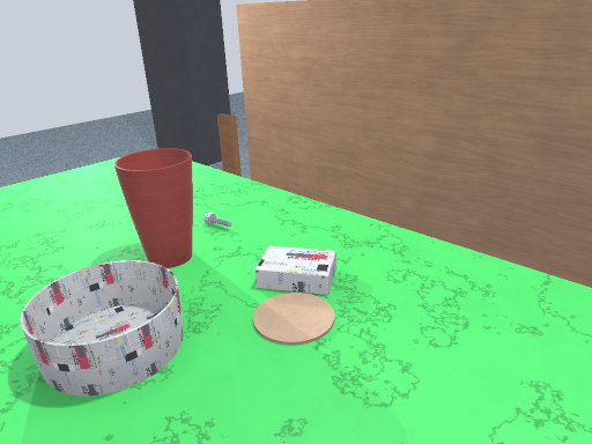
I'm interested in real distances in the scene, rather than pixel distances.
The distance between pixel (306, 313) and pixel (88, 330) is 9.0 in.
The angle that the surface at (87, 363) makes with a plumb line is 2°.
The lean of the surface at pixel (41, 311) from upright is 1°.
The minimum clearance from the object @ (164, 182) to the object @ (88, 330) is 2.8 in.
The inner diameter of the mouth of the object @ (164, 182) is 3.4 in.
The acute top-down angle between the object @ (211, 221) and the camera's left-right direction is 34°.
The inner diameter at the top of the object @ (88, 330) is 5.3 in.
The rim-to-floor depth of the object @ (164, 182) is 5.3 in.
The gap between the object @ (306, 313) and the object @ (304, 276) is 0.2 in.
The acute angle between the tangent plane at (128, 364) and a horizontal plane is 87°.
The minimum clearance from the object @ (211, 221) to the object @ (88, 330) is 7.8 in.
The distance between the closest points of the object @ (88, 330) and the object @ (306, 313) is 2.8 in.
